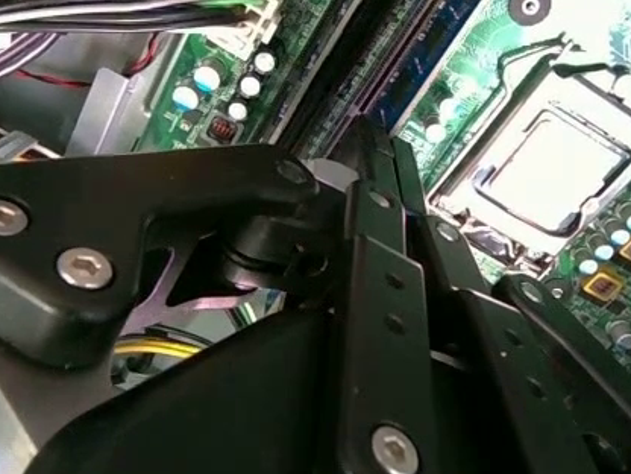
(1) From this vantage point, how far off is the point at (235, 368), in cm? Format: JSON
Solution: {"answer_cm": 7.5}
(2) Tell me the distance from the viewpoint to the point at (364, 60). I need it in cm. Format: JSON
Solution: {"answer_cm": 17.3}
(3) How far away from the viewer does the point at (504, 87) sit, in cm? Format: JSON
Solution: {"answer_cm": 17.7}
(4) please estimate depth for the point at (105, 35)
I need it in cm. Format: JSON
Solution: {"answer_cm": 19.4}
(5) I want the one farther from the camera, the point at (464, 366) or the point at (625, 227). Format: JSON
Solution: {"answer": "point at (625, 227)"}
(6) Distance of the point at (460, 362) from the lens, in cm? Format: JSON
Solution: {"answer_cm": 9.4}
